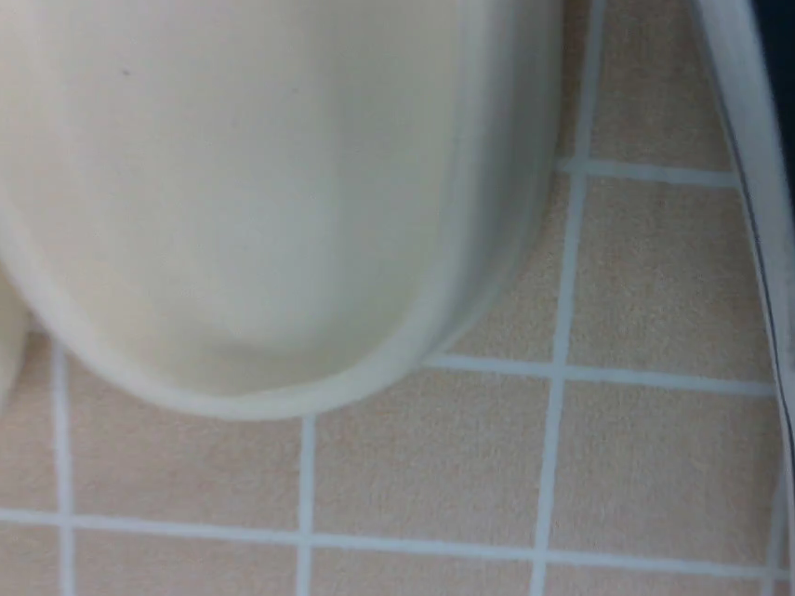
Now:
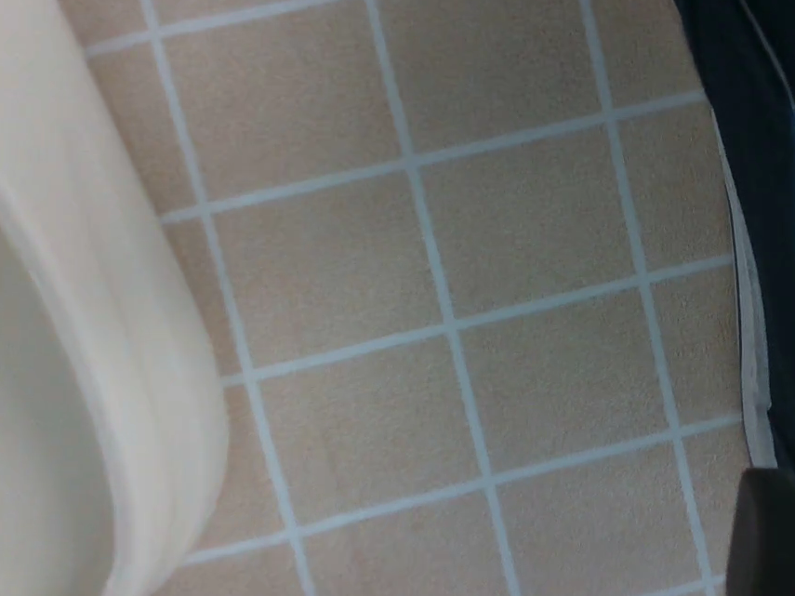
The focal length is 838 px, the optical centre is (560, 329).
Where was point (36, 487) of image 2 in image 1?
[307, 211]
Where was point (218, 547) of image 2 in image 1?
[469, 361]
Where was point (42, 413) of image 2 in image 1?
[345, 124]
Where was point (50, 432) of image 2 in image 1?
[347, 151]
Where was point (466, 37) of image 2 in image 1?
out of view
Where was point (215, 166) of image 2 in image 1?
out of view
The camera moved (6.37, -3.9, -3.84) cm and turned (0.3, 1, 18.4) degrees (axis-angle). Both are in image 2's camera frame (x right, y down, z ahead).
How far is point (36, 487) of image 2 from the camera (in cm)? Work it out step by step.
In image 1: (307, 211)
Lens distortion: small
With the camera's turn undone = (307, 211) rotated by (-0.3, -1, -18.4) degrees = (268, 303)
Parallax in x = 268 − 36 = 232 px
Pixels from centre = 268 − 560 = -292 px
Depth = (focal length × move right − pixels from centre × move ahead) / parallax = (838 × 6.37 − (-292) × (-3.84)) / 232 = (5338.06 − 1121.28) / 232 = 4216.78 / 232 = 18.2 cm
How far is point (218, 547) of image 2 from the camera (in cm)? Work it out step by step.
In image 1: (469, 361)
Lens distortion: small
With the camera's turn undone = (469, 361) rotated by (-0.3, -1, -18.4) degrees = (470, 395)
Parallax in x = 470 − 218 = 252 px
Pixels from centre = 470 − 560 = -90 px
Depth = (focal length × move right − pixels from centre × move ahead) / parallax = (838 × 6.37 − (-90) × (-3.84)) / 252 = (5338.06 − 345.6) / 252 = 4992.46 / 252 = 19.8 cm
